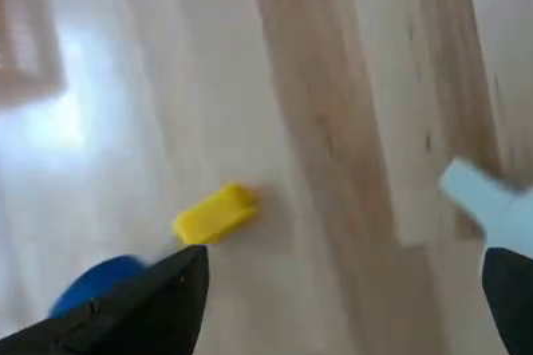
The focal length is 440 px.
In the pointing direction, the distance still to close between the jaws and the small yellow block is 8.9 centimetres.
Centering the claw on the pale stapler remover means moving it 5.3 centimetres right and 0.8 centimetres up.
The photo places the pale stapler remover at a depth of 13.0 centimetres.
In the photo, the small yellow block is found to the left of the gripper.
